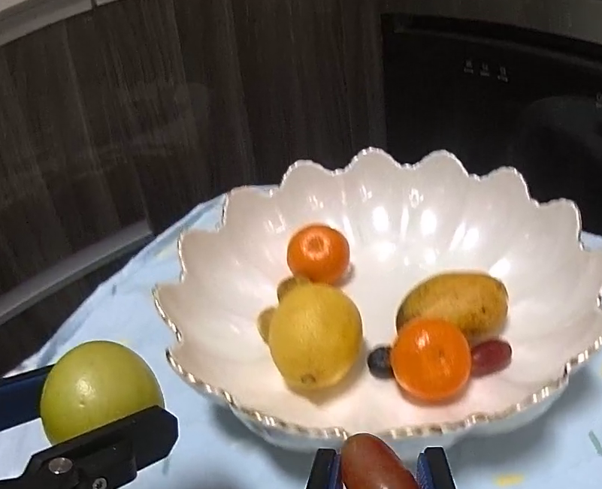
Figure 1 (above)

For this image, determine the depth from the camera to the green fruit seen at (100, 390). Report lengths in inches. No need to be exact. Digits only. 5
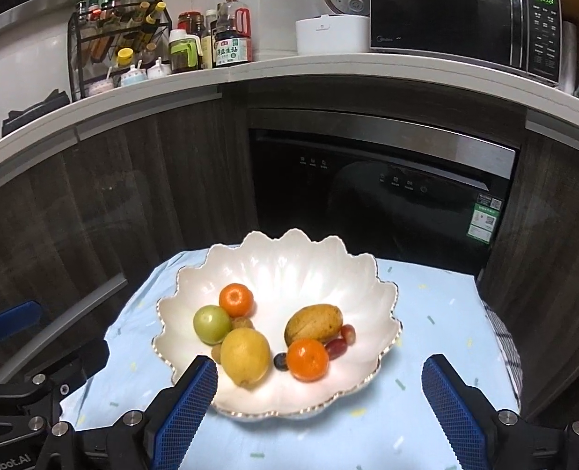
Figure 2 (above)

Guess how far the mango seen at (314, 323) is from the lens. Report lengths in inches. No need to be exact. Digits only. 12
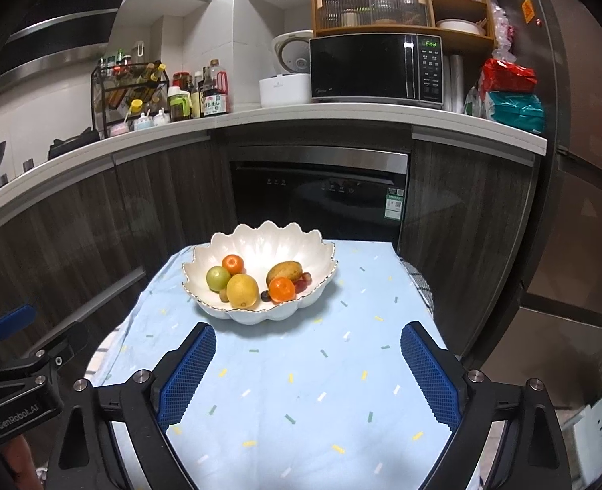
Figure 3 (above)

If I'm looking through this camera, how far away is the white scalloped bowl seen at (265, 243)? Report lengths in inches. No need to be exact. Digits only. 22
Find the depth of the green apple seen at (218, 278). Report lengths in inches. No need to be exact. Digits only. 17
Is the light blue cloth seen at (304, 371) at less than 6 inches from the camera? no
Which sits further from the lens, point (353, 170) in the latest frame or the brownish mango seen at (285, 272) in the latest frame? point (353, 170) in the latest frame
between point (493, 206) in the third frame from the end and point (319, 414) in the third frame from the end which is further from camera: point (493, 206) in the third frame from the end
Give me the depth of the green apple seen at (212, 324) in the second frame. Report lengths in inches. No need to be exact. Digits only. 13
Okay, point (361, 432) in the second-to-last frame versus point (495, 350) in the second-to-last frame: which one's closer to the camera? point (361, 432) in the second-to-last frame
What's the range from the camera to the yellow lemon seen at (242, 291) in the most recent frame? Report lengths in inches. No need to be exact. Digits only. 15
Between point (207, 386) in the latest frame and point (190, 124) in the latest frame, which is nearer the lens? point (207, 386) in the latest frame
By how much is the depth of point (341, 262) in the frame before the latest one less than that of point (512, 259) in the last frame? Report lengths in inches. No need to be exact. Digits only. 3
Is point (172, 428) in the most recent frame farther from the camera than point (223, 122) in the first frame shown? no
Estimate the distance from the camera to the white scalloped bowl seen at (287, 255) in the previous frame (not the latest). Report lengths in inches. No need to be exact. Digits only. 17
